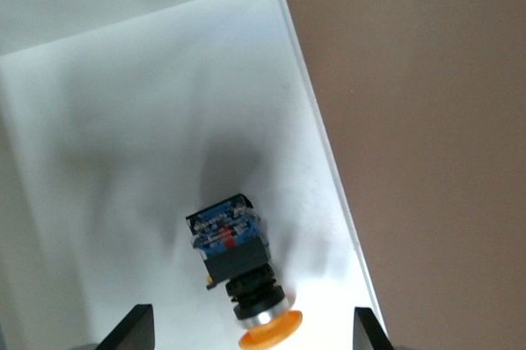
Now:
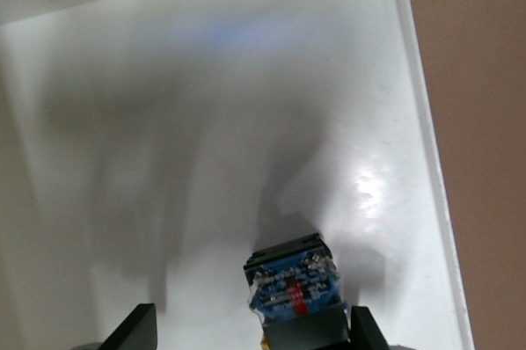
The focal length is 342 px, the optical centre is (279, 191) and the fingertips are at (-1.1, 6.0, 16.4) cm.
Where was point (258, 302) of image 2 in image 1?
[199, 242]
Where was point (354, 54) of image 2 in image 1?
[260, 65]
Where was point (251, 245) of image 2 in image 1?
[196, 208]
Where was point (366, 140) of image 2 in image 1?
[274, 125]
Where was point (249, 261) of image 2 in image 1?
[190, 214]
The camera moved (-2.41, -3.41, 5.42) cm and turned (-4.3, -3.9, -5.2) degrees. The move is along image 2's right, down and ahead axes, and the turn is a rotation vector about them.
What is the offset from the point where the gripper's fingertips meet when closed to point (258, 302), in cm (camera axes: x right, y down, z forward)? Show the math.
In image 1: (199, 242)
Lens distortion: small
With the camera's turn undone = (199, 242) rotated by (4.3, 3.9, 5.2) degrees = (221, 209)
Disparity in y = 209 - 302 = -93 px
Pixels from centre = 209 - 191 = 18 px
Depth = (focal length * move down - pixels from centre * move ahead) / disparity = (342 * (-3.41) - 18 * 5.42) / (-93) = (-1166.22 - 97.56) / (-93) = -1263.78 / (-93) = 13.6 cm
Right of the camera = (x - centre x) * depth / focal length = (258 - 279) * 13.6 / 342 = -0.8 cm
Down from the camera = (y - centre y) * depth / focal length = (302 - 191) * 13.6 / 342 = 4.4 cm
From the fingertips = (right, down, depth) - fingertips = (-0.8, 4.4, 13.6) - (-1.1, 6.0, 16.4) = (0.3, -1.6, -2.8) cm
Between the fingers? maybe
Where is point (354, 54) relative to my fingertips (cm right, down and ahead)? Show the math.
In image 1: (260, 65)
Lens distortion: small
With the camera's turn undone = (260, 65) rotated by (4.3, 3.9, 5.2) degrees = (296, 35)
Disparity in x = 296 - 354 = -58 px
Pixels from centre = 296 - 279 = 17 px
Depth = (focal length * move right - pixels from centre * move ahead) / disparity = (342 * (-2.41) - 17 * 5.42) / (-58) = (-824.22 - 92.14) / (-58) = -916.36 / (-58) = 15.8 cm
Right of the camera = (x - centre x) * depth / focal length = (354 - 279) * 15.8 / 342 = 3.5 cm
Down from the camera = (y - centre y) * depth / focal length = (54 - 191) * 15.8 / 342 = -6.3 cm
From the fingertips = (right, down, depth) - fingertips = (3.5, -6.3, 15.8) - (-1.1, 6.0, 16.4) = (4.6, -12.3, -0.6) cm
Between the fingers? no
